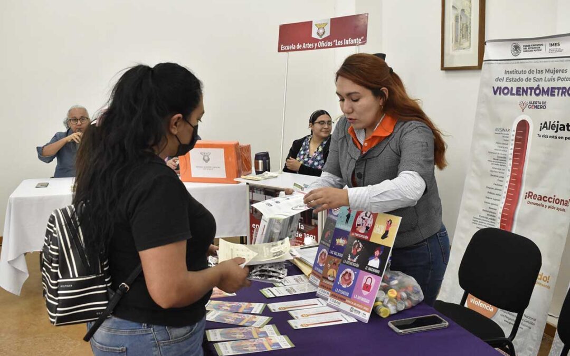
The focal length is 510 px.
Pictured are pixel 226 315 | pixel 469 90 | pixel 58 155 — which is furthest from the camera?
pixel 58 155

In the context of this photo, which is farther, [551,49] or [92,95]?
[92,95]

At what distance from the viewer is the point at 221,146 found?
3766mm

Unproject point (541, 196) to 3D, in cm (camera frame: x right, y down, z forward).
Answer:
(124, 9, 244)

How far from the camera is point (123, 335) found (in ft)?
3.66

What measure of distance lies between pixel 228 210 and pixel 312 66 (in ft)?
9.07

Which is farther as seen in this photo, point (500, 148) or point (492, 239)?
point (500, 148)

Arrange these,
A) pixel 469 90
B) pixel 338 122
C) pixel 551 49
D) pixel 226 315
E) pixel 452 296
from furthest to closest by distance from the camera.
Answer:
1. pixel 469 90
2. pixel 452 296
3. pixel 551 49
4. pixel 338 122
5. pixel 226 315

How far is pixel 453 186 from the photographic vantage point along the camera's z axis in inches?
144

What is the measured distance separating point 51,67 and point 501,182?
447 centimetres

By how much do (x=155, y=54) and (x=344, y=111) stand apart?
4.20m

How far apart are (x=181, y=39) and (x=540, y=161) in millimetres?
4112

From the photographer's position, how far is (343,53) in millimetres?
5711

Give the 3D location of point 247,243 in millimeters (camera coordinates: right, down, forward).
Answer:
(-304, 535, 4137)

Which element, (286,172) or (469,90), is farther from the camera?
(286,172)

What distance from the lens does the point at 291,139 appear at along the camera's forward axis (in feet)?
19.9

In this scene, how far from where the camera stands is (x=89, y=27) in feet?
17.1

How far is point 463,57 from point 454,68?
11 cm

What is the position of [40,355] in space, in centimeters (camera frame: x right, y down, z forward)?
(-141, 103, 292)

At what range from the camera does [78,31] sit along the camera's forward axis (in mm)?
5184

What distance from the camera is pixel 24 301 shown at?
3.72 meters

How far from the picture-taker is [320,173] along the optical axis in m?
4.15

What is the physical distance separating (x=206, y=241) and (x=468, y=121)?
2.70 m
